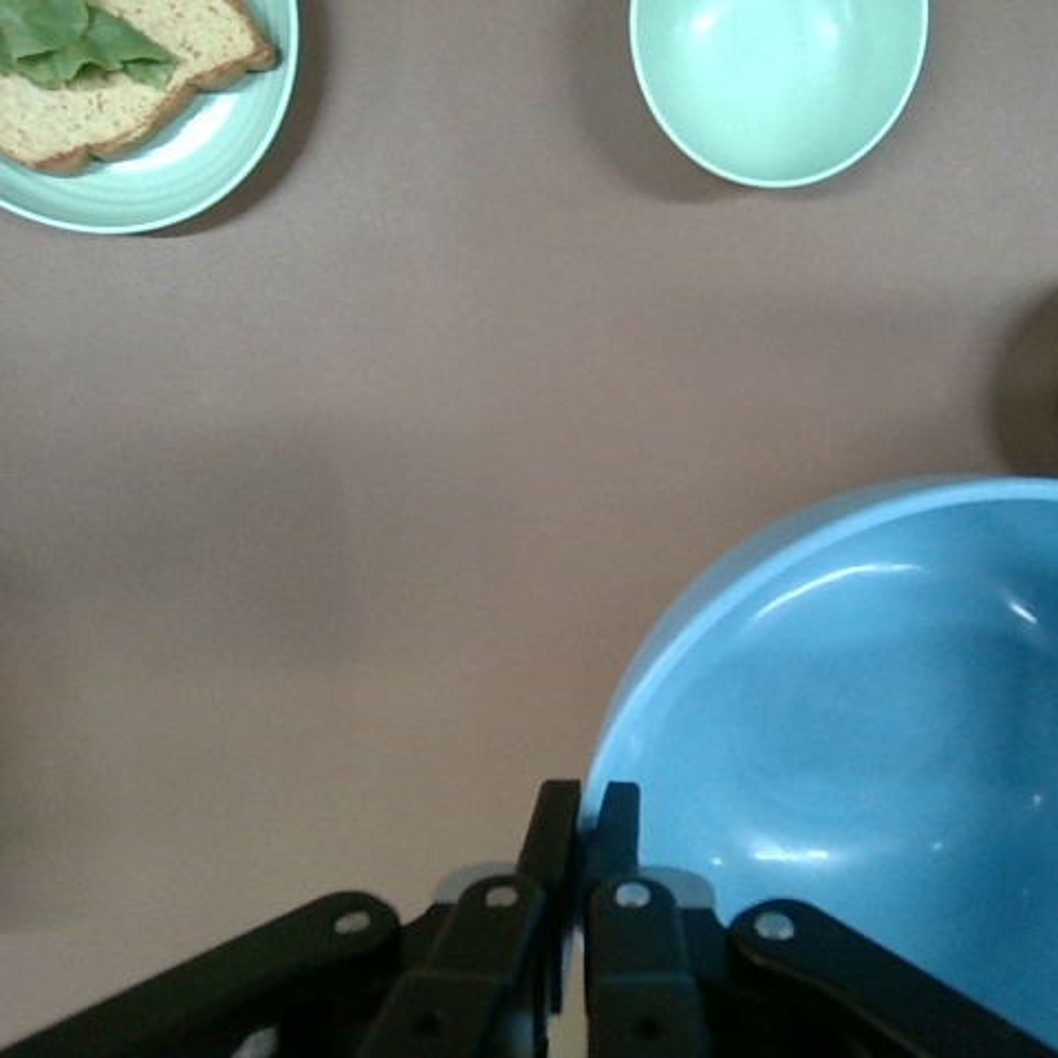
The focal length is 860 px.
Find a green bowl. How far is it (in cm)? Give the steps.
Pixel: (774, 93)
Opposite edges: (644, 93), (909, 93)
Span in pixels = 909 - 644 = 265 px
Real span ≈ 12.3 cm
Distance from the camera = focal length × real span / span in pixels = 860 × 12.3 / 265 = 39.9 cm
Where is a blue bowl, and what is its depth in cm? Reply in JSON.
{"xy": [995, 721], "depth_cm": 18.7}
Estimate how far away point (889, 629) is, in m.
0.181
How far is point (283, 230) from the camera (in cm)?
43.8
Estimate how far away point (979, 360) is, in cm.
48.8
